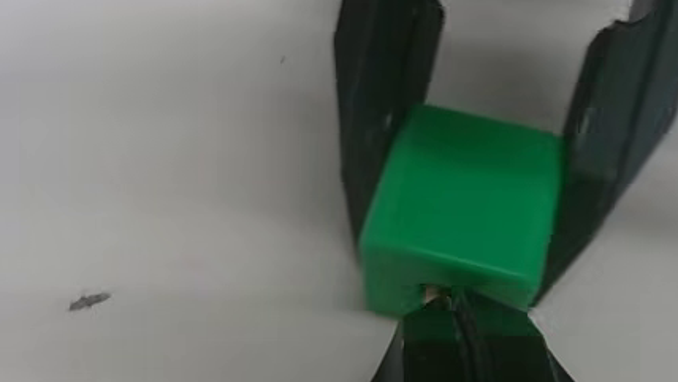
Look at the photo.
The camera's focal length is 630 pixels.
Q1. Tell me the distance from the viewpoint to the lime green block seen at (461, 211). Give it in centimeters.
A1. 9.7cm

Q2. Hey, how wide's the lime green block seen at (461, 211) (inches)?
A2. 1.1in

